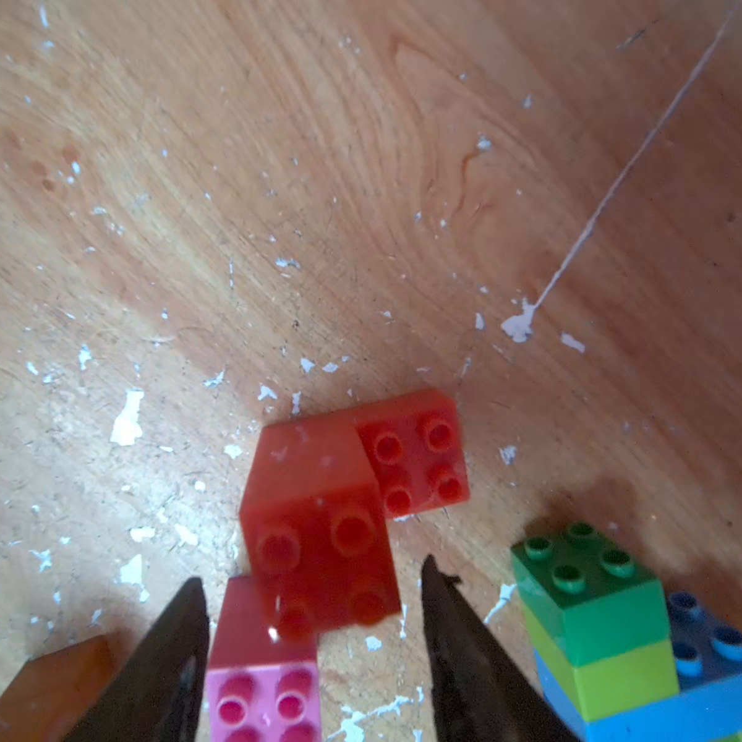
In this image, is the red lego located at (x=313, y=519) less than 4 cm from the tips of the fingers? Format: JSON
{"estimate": true}

